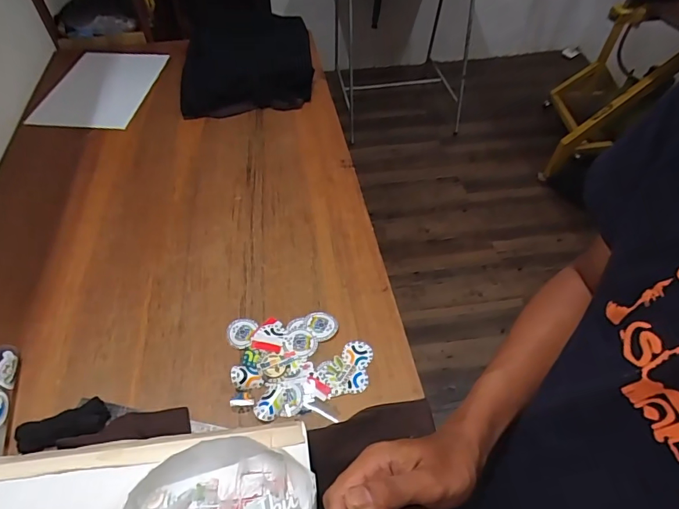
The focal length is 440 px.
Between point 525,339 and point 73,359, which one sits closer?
point 525,339

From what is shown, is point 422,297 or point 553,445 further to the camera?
point 422,297

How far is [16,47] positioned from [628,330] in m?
1.713

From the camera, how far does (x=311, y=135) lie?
3.983ft

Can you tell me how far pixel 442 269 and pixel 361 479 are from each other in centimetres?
165.3

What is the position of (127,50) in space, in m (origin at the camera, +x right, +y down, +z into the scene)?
(-0.702, -0.673, 1.423)

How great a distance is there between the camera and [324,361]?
0.773 m

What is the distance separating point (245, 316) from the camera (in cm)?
83.2

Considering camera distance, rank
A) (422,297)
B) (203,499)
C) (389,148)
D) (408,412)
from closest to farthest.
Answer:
(203,499)
(408,412)
(422,297)
(389,148)

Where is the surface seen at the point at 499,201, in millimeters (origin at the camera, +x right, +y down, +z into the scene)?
(784, -262, 2202)

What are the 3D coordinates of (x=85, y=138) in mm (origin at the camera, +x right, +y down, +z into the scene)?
(-686, -313, 1160)

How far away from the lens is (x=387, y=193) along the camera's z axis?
216.1cm

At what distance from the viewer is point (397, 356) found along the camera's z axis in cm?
78.9

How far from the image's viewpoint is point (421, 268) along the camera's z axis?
6.226 ft

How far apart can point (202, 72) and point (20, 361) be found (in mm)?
823

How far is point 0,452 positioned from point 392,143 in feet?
7.022

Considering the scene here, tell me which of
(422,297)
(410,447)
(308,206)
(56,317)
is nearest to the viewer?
(410,447)

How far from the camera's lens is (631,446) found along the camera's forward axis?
0.281 metres

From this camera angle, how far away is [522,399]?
390 mm

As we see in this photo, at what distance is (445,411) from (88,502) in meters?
1.228

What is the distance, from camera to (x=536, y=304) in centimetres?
44.7

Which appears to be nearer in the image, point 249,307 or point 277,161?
point 249,307

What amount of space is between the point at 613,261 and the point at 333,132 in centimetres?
98.1
